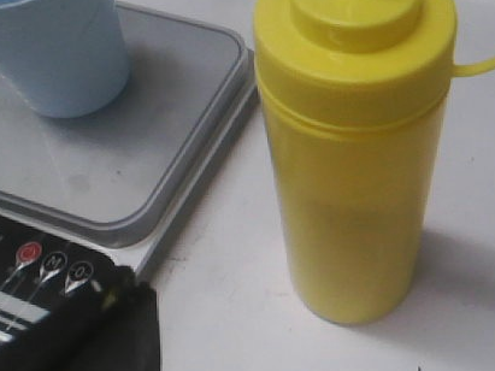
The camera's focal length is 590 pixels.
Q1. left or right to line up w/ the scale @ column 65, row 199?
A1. Left.

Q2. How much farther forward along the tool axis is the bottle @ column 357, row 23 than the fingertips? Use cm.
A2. About 6.1 cm.

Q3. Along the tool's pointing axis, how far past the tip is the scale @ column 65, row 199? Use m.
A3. About 0.167 m.

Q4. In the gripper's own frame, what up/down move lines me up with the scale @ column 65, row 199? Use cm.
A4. 5.8 cm down.

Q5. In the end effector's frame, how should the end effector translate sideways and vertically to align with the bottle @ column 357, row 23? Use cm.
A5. 0.2 cm to the right / 4.5 cm up.

